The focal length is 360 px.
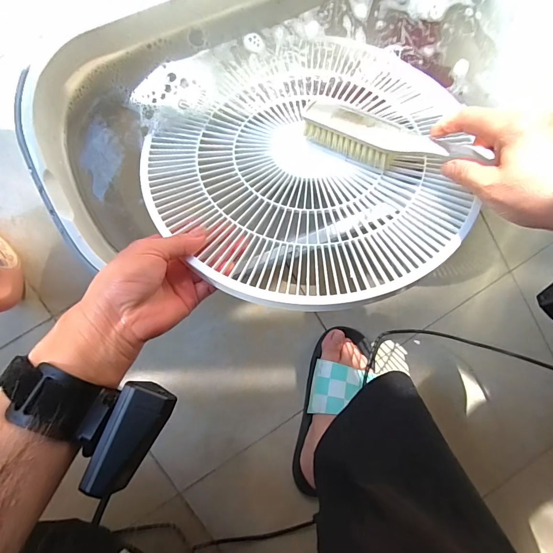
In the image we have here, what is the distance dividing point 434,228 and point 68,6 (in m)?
0.511

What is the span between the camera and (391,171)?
33.2 centimetres

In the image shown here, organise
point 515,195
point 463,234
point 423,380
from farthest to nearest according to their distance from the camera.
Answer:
point 423,380
point 463,234
point 515,195

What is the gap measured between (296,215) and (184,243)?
10.0 cm

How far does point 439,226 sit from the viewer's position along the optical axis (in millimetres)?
303

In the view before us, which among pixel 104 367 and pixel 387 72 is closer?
pixel 104 367

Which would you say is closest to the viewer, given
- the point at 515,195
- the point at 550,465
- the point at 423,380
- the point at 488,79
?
the point at 515,195

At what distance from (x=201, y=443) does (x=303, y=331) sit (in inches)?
8.54

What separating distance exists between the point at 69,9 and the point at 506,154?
20.66 inches

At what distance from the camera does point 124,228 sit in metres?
0.361

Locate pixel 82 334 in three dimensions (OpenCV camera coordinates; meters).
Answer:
(-0.128, 0.038, 0.236)

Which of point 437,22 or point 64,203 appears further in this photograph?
point 437,22

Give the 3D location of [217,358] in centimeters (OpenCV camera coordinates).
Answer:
(-8.3, 11.5, 50.4)

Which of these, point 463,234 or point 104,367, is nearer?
point 104,367

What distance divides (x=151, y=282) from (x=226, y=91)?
0.744 ft

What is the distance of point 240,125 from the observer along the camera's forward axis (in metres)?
0.363

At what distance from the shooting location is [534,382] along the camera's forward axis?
59.0 centimetres

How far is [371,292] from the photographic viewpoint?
281mm

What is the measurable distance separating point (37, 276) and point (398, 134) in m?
0.463

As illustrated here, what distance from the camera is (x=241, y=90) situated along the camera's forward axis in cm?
37.1

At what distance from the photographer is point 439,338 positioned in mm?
547

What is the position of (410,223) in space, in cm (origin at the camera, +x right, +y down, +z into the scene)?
(11.5, -4.6, 30.7)

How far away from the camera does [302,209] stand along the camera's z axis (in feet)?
1.039
